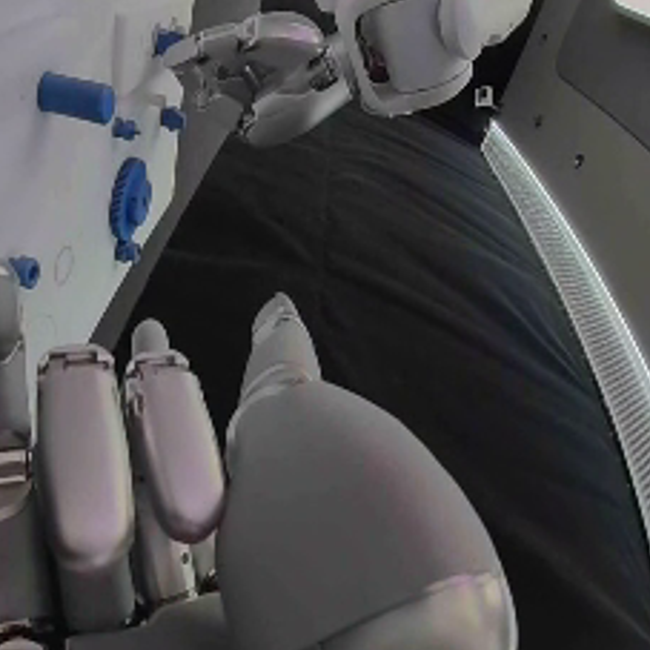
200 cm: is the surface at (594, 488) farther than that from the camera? No.
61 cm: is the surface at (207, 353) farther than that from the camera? Yes.
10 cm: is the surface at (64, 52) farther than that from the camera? Yes.
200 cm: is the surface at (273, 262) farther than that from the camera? No.
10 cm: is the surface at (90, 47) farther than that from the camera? Yes.
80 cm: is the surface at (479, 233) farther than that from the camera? Yes.
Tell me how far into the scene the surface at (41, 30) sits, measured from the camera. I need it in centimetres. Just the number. 12.7
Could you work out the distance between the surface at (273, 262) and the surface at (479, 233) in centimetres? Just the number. 123.7
